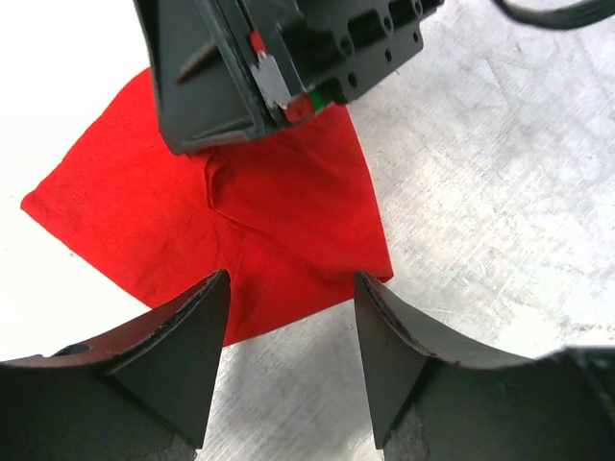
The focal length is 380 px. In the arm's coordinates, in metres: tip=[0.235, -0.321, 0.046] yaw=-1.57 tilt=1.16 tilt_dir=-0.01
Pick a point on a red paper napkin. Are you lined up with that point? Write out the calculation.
Red paper napkin: at (279, 210)
Spot straight below the gripper: (293, 288)
Error right in the picture ≈ -0.008 m
Error up in the picture ≈ 0.038 m
Picture right, in the arm's axes = (cos(yaw), sin(yaw)) = (cos(-1.57), sin(-1.57)) = (0.001, -1.000)
Picture up, in the arm's axes = (-sin(yaw), cos(yaw)) = (1.000, 0.001)
Move = error right × picture right + error up × picture up = -0.008 × (0.001, -1.000) + 0.038 × (1.000, 0.001) = (0.038, 0.008) m
New position = tip + move = (0.235, -0.321) + (0.038, 0.008) = (0.273, -0.313) m
Distance to move = √(0.038² + 0.008²) = 0.039 m
Lined up (within 0.02 m)? 0.039 ≥ 0.02, so no
